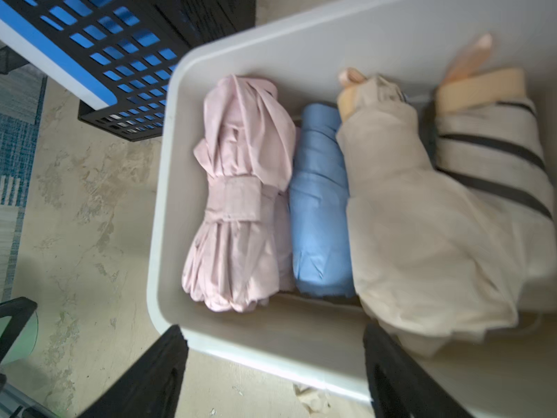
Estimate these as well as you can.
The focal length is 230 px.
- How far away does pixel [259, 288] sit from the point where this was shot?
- Roughly 17 cm
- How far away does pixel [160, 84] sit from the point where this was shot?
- Roughly 27 cm
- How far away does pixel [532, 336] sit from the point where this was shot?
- Roughly 17 cm
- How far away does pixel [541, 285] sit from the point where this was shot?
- Roughly 15 cm
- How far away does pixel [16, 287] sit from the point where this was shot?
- Roughly 54 cm
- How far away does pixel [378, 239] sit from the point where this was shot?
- Roughly 15 cm
